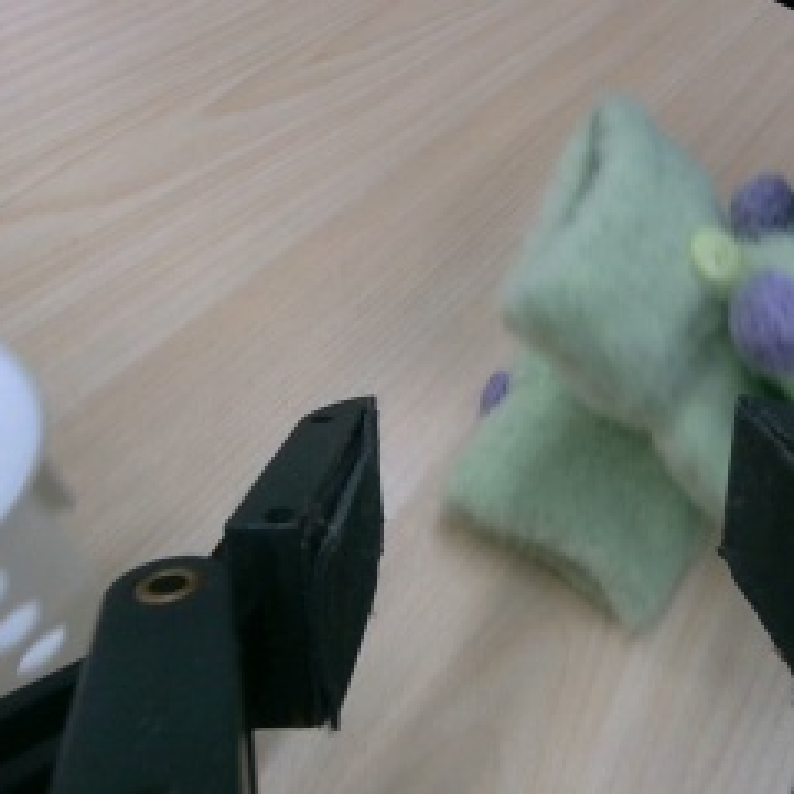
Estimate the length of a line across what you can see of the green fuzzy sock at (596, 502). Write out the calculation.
Real span: about 6.0 cm
Edge pixels: (480, 426), (688, 562)
Apparent span = sqrt((688 - 480)^2 + (562 - 426)^2) = 249 px
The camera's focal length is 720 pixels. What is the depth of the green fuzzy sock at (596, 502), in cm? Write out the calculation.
Distance = focal length * real span / apparent span = 720 * 6.0 / 249 = 17.3 cm
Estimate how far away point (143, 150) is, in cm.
23.2
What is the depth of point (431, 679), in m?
0.16
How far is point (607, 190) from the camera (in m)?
0.12
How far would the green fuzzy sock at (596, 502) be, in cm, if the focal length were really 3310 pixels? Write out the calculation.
Distance = focal length * real span / apparent span = 3310 * 6.0 / 249 = 79.8 cm
